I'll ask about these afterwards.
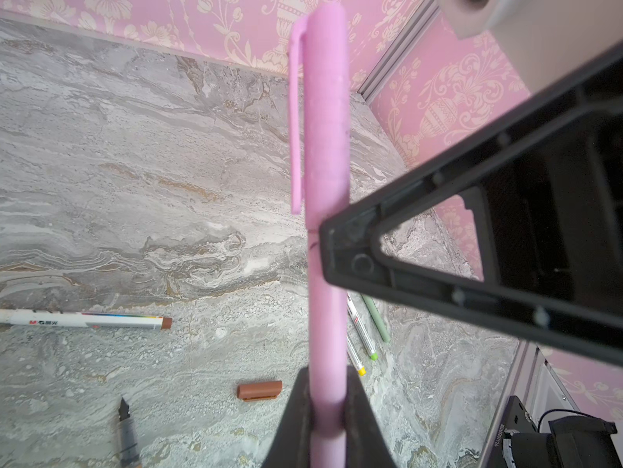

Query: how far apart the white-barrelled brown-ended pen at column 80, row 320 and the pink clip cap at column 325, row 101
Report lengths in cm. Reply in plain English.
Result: The distance is about 25.5 centimetres.
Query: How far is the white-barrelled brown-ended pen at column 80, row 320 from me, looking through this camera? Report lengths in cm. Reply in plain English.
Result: That's 21.9 centimetres.
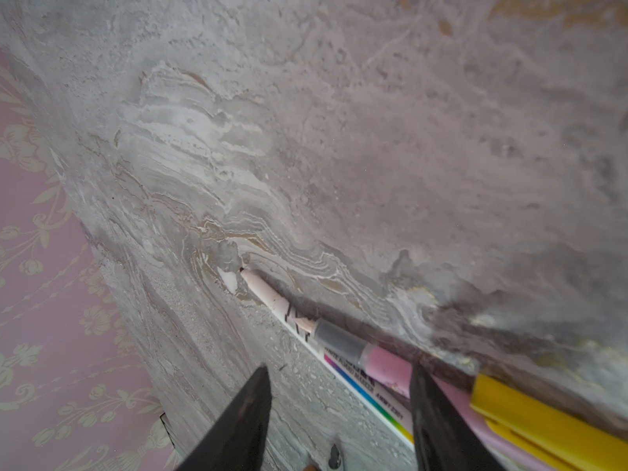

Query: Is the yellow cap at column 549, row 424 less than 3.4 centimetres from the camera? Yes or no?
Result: No
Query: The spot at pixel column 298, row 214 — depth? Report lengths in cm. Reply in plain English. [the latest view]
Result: 12.3 centimetres.
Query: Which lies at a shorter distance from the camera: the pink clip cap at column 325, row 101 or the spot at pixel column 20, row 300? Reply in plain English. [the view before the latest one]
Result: The pink clip cap at column 325, row 101, by the look of it.
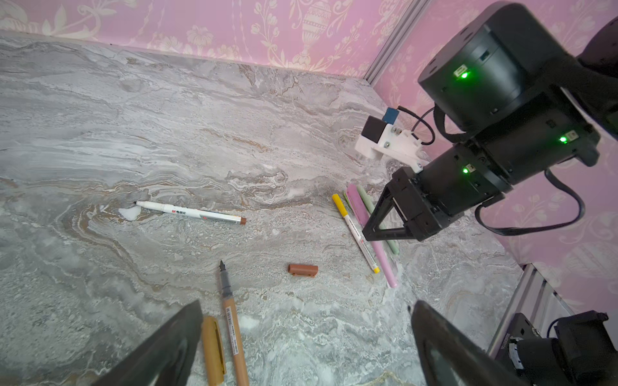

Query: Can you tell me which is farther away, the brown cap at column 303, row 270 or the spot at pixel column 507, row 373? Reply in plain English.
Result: The brown cap at column 303, row 270 is deeper.
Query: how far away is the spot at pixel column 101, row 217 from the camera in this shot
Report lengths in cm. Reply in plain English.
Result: About 24.3 centimetres.
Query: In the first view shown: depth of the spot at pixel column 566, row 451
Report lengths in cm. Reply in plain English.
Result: 31.3 centimetres.
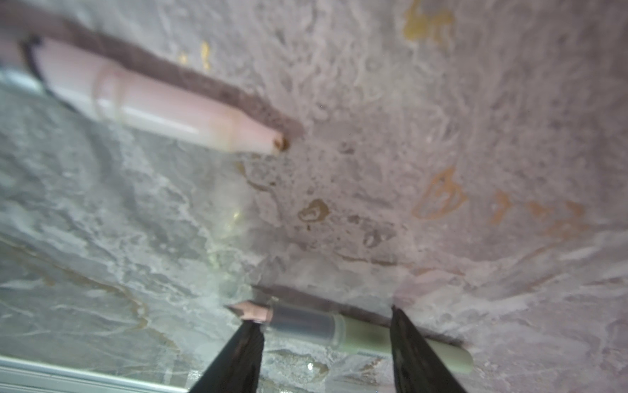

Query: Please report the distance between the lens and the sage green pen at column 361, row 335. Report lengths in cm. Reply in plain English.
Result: I'd say 9.6 centimetres.
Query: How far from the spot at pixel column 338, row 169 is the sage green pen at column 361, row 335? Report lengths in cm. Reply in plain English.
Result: Around 7.1 centimetres.
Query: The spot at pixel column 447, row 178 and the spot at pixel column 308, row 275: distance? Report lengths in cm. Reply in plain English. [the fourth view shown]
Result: Looks like 5.3 centimetres.
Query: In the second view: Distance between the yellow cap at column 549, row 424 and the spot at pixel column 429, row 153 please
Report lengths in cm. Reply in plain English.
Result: Roughly 8.4 centimetres.
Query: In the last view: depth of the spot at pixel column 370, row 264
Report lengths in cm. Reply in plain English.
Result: It's 8.1 centimetres away.
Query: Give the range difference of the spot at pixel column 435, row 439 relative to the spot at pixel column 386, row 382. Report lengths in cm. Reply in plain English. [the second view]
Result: Approximately -3.8 centimetres.
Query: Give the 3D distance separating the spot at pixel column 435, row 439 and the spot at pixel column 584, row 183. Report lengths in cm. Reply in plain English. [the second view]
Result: approx 7.1 centimetres
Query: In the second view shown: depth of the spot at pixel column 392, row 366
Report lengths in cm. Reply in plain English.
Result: Roughly 10.6 centimetres from the viewpoint.
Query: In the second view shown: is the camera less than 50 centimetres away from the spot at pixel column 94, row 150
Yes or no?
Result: Yes
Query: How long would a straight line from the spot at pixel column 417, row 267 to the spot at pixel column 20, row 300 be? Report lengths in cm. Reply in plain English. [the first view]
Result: Close to 29.2 centimetres.
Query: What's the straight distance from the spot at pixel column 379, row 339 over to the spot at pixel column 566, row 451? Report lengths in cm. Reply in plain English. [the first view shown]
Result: Around 26.0 centimetres, point to point.
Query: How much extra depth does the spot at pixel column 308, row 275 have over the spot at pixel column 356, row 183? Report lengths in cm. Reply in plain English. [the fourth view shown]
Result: Just about 2.4 centimetres.
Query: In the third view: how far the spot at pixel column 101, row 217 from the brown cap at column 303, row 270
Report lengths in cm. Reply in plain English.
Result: Approximately 24.3 centimetres.
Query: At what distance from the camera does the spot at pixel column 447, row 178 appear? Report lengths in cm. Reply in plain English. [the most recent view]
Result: Looks like 5.9 centimetres.
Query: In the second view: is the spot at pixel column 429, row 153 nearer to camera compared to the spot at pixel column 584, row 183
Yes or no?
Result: No
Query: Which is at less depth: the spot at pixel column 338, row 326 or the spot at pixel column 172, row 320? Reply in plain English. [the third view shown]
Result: It's the spot at pixel column 172, row 320.
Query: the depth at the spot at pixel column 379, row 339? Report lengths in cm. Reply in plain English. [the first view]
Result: Around 36.9 centimetres.
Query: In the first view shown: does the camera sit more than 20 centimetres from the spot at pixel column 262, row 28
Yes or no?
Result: Yes
